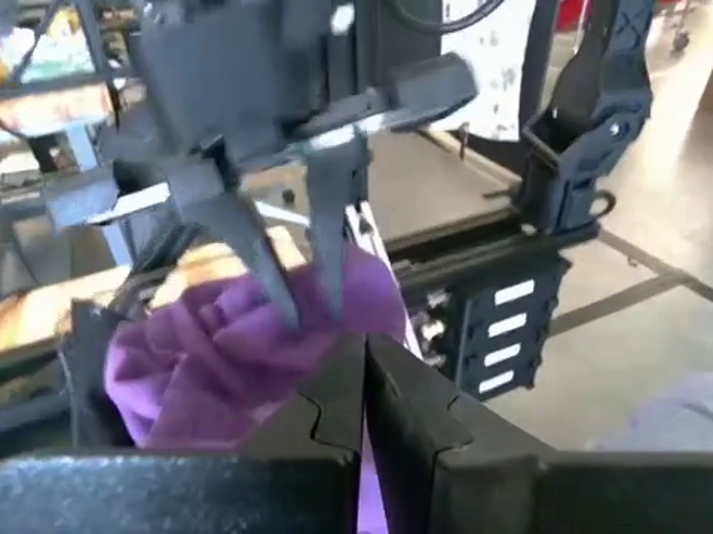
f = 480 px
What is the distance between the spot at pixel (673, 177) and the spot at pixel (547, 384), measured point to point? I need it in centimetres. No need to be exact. 165 centimetres
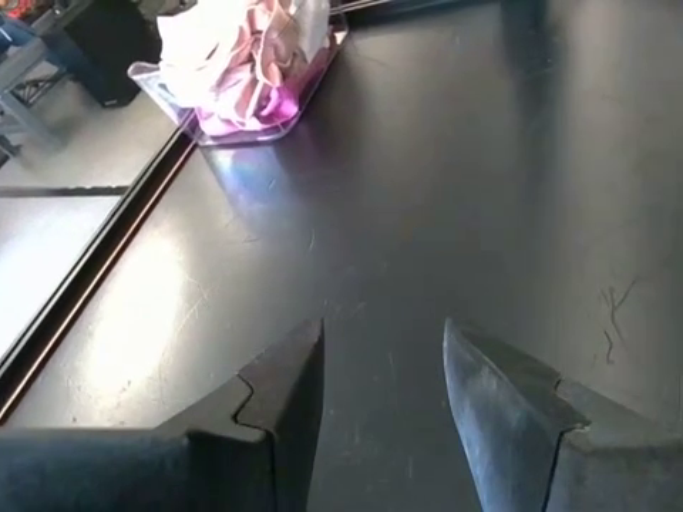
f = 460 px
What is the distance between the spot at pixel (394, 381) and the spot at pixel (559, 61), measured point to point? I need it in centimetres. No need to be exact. 32 centimetres
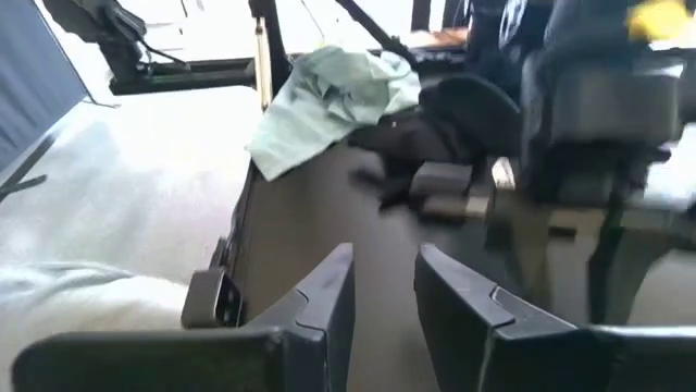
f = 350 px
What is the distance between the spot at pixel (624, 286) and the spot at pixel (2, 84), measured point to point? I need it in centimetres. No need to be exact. 261 centimetres
